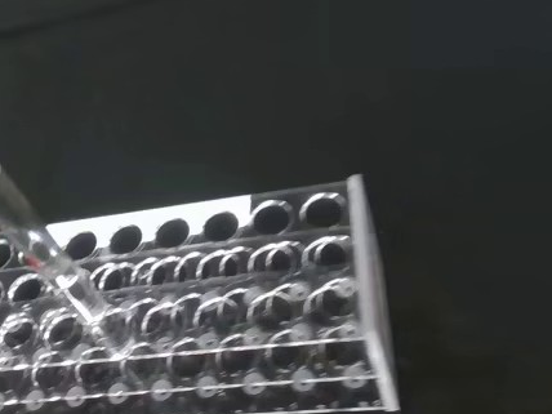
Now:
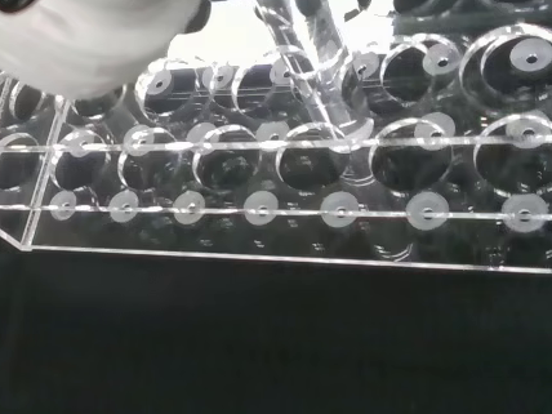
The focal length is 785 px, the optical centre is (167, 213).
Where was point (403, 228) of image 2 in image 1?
[151, 400]
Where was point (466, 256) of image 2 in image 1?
[183, 412]
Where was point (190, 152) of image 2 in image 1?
[30, 369]
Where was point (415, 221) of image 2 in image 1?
[155, 395]
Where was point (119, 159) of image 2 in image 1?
out of view
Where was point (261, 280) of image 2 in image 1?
out of view
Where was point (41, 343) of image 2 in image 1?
out of view
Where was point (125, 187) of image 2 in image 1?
out of view
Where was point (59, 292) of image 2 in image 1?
out of view
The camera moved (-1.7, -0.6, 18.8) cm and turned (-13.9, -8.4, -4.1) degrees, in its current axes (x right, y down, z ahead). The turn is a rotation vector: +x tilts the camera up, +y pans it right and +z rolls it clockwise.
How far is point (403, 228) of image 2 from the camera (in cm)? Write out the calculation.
Same point in image 1: (151, 400)
Lens distortion: small
Without the rotation = (151, 400) rotated by (13.9, 8.4, 4.1) degrees = (260, 209)
Parallax in x = 260 - 403 = -143 px
Pixels from centre = 260 - 167 = 93 px
Depth = (focal length * move right - pixels from centre * move ahead) / parallax = (785 * (-1.7) - 93 * 18.8) / (-143) = (-1334.5 - 1748.4) / (-143) = -3082.9 / (-143) = 21.6 cm
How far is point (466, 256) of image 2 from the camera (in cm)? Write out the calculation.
Same point in image 1: (183, 412)
Lens distortion: small
Without the rotation = (183, 412) rotated by (13.9, 8.4, 4.1) degrees = (290, 223)
Parallax in x = 290 - 466 = -176 px
Pixels from centre = 290 - 167 = 123 px
Depth = (focal length * move right - pixels from centre * move ahead) / parallax = (785 * (-1.7) - 123 * 18.8) / (-176) = (-1334.5 - 2312.4) / (-176) = -3646.9 / (-176) = 20.7 cm
